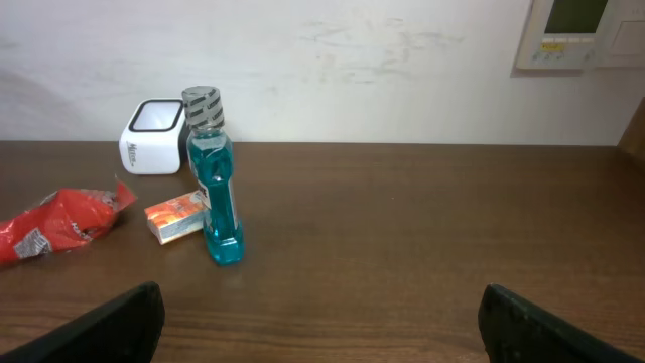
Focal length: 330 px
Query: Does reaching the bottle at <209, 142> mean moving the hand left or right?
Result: Left
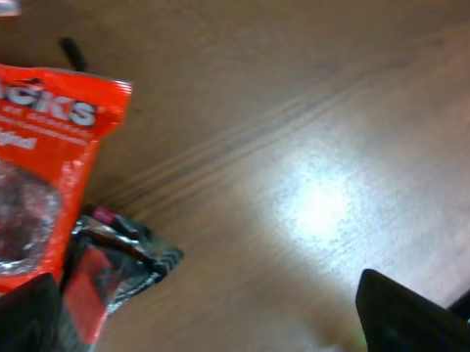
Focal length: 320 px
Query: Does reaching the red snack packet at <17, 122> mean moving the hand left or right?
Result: Left
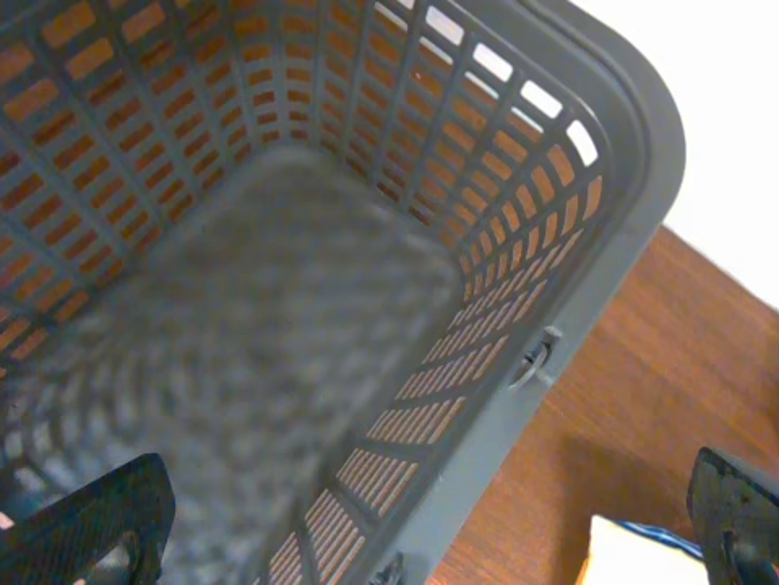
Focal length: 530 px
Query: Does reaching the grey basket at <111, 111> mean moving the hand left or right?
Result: Left
